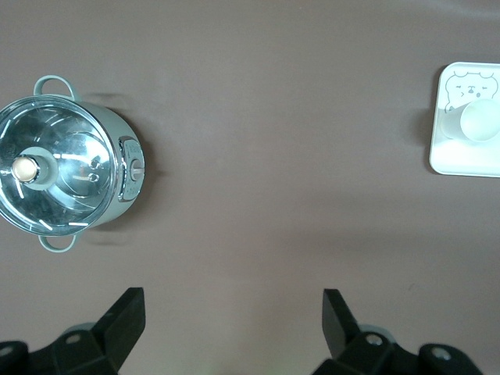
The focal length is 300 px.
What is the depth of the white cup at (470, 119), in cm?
51.3
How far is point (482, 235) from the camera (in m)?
0.638
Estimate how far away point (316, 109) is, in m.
0.618
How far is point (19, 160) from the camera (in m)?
0.462
